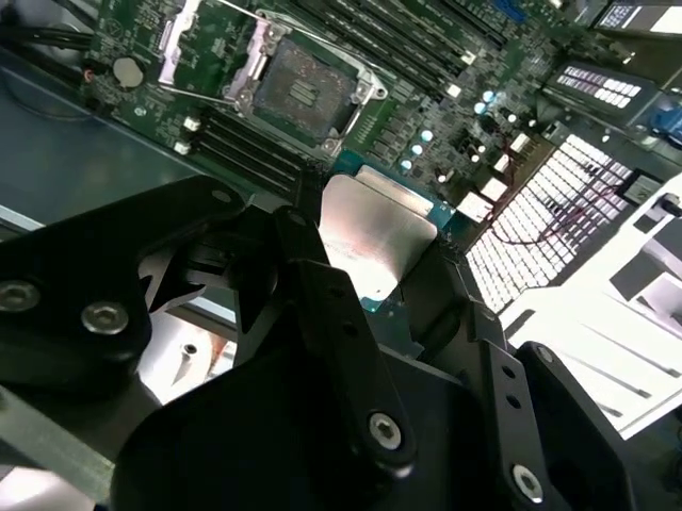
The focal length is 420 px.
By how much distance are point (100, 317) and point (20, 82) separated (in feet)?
1.148

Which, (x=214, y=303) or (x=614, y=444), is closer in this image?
(x=614, y=444)

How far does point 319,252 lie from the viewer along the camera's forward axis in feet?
0.329

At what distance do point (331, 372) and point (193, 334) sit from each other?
1.263 feet

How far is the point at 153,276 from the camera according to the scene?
0.290ft

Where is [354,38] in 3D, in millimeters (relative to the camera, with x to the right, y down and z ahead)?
(10, -145, 284)

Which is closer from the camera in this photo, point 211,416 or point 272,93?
point 211,416

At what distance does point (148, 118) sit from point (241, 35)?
3.75 inches

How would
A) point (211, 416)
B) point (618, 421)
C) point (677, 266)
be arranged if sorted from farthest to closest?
point (618, 421) > point (677, 266) > point (211, 416)

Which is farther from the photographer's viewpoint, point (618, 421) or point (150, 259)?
point (618, 421)

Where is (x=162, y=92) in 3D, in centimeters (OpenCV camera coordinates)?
(-12.9, -11.8, 30.6)

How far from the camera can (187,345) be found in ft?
1.378

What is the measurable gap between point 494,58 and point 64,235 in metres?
0.295

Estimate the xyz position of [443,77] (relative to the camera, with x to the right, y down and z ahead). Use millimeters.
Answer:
(73, -123, 292)

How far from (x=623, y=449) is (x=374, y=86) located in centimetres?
26.6

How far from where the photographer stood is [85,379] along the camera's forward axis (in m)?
0.060

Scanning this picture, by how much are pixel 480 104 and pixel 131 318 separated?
288 mm

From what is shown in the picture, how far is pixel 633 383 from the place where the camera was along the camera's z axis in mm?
475

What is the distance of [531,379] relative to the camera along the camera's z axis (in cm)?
10.4

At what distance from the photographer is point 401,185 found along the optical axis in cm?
13.8

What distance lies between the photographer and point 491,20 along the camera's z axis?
0.277 metres

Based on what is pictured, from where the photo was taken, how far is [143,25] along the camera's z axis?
0.285 metres

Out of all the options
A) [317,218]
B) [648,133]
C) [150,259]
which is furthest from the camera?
[648,133]
